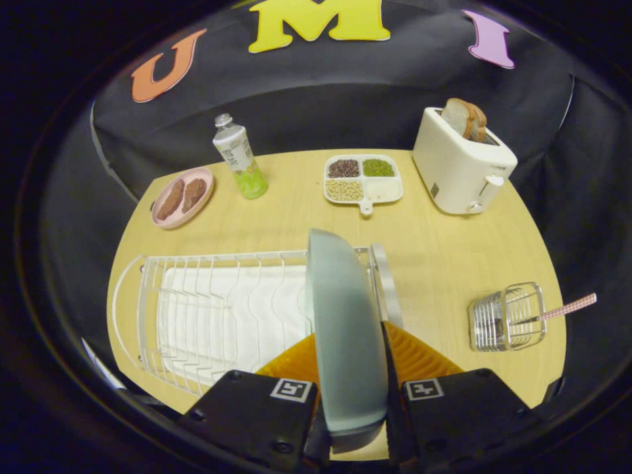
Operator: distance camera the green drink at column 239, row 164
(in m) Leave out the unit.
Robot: 0.362
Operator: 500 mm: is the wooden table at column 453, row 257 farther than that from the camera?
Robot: no
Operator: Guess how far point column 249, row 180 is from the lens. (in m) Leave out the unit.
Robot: 0.408
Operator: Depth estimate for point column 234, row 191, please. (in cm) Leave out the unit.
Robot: 49.0
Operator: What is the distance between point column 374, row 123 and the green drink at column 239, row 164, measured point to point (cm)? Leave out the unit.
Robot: 39.8
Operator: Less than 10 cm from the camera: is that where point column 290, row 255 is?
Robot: no
